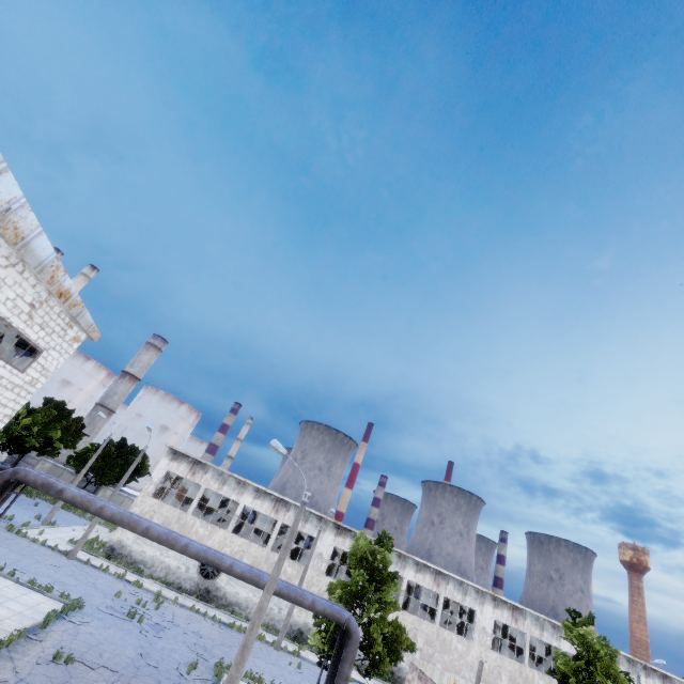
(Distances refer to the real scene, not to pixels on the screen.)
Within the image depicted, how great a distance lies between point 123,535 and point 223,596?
1036 centimetres

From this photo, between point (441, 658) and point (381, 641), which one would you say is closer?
point (381, 641)

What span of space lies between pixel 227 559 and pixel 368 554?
25.1 feet

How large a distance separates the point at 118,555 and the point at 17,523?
8.30 meters

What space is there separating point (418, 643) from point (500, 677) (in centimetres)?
873

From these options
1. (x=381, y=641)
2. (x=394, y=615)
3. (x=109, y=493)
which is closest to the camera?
(x=381, y=641)

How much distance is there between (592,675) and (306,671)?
59.0 ft

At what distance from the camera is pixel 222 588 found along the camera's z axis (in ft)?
99.5

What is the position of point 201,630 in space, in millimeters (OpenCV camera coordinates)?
(-9567, 19607, 23281)

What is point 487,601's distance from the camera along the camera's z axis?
35.2 m

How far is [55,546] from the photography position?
25.6 m

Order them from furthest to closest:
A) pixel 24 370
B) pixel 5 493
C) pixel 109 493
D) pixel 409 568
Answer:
pixel 109 493 → pixel 409 568 → pixel 5 493 → pixel 24 370

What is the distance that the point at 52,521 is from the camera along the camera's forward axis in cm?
3375

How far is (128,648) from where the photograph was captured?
55.3 ft

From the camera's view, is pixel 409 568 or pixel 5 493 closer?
pixel 5 493

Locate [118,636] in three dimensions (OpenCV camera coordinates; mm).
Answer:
(-11457, 15066, 17500)

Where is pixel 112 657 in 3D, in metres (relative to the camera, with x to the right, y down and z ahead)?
(-10.36, 14.27, 15.45)

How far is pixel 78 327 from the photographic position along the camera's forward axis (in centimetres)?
1458

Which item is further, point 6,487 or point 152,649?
point 152,649

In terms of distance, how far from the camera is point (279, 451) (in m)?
15.0

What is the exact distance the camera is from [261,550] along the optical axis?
32.2 m

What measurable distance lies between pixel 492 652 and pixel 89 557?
37.8 m

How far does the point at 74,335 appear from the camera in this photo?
14.5 m
